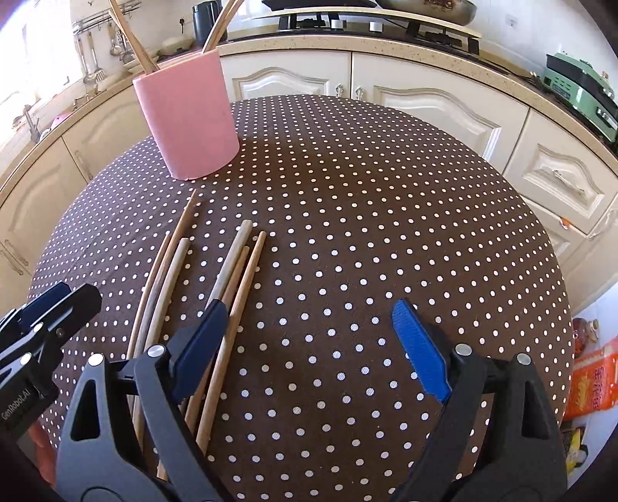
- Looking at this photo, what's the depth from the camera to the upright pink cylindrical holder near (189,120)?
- Maybe 16.5 centimeters.
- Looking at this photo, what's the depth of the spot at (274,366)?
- Maybe 10.6 centimeters.
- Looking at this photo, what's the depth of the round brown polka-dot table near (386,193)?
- Maybe 17.8 centimeters.
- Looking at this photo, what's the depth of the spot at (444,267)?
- Maybe 13.5 centimeters.
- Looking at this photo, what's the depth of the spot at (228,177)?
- Maybe 19.9 centimeters.
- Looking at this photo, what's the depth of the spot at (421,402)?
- Maybe 8.9 centimeters.
